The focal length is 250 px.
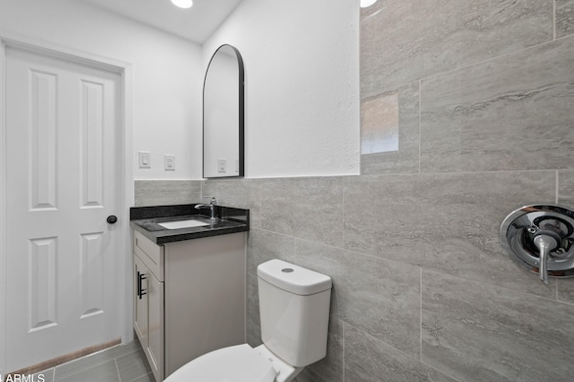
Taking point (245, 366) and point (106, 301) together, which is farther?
point (106, 301)

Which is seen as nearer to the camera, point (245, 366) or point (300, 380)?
point (245, 366)

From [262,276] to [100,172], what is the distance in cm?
149

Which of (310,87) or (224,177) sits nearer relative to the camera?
(310,87)

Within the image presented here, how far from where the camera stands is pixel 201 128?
215 centimetres

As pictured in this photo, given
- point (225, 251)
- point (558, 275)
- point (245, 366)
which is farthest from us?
point (225, 251)

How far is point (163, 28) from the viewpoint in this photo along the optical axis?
1977 millimetres

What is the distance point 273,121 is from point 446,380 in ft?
4.26

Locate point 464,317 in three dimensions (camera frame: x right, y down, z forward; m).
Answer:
(0.51, 0.37, 0.72)

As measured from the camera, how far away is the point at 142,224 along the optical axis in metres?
1.65

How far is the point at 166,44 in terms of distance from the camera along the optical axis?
201cm

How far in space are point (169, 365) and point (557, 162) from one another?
1.73 m

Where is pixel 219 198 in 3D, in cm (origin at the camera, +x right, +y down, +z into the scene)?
(-50, 5, 190)

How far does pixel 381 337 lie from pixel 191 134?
1991mm

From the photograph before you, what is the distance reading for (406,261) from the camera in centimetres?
85

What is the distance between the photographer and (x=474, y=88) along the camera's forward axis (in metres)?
0.70

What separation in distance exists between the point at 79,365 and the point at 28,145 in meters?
1.43

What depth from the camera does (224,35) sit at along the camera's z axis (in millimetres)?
1860

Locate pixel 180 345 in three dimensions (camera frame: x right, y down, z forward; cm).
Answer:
(-56, 82, 134)

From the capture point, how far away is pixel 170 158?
2.05m

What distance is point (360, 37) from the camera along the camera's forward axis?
978 mm

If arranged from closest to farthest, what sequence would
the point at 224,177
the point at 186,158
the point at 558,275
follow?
the point at 558,275, the point at 224,177, the point at 186,158

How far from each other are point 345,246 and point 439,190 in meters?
0.42
